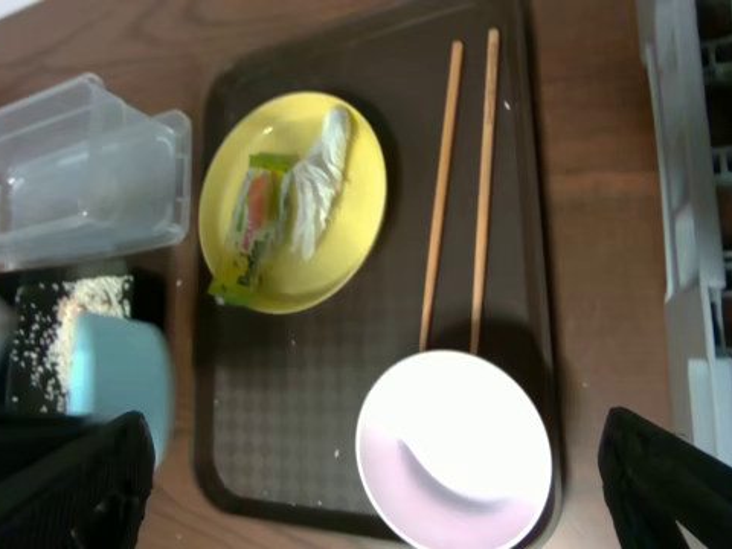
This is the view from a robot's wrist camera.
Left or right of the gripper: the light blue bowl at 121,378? left
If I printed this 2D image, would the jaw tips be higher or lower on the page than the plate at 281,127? lower
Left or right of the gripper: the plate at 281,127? left
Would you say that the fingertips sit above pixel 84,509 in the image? yes
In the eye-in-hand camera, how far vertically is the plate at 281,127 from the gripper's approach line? 7 mm up
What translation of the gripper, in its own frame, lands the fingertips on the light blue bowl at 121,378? 145 mm left; 106 mm down; 164 mm forward
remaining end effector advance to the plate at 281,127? 373 mm
